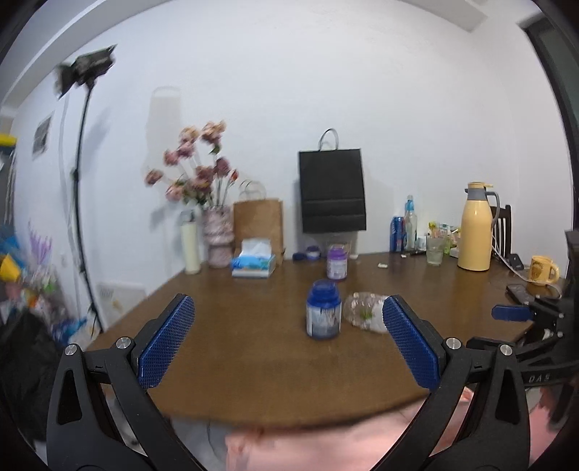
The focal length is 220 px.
<question>The purple bottle at <336, 269> doesn't move. Which way, right or left, does the yellow jug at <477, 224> need to travel in the image to reach it?</question>
<answer>left</answer>
<question>Keeping the yellow jug where it is, which way must the blue bottle at <324, 303> be moved to reach it, right or left?</question>
<answer>right</answer>
<question>Check this for me: is the blue bottle at <324, 303> narrower than 12 centimetres?</question>
<answer>yes</answer>
<question>Seen from the camera, does the blue bottle at <324, 303> appear closer or farther than the purple bottle at <336, 269>?</question>
<answer>closer</answer>
<question>From where the camera sits, is the yellow jug closer or farther than the blue bottle at <324, 303>?</question>
<answer>farther</answer>
<question>If the robot picked up the blue bottle at <324, 303>, which way would it have to carry it in the image to reach the yellow jug, down or up?</question>
<answer>up</answer>
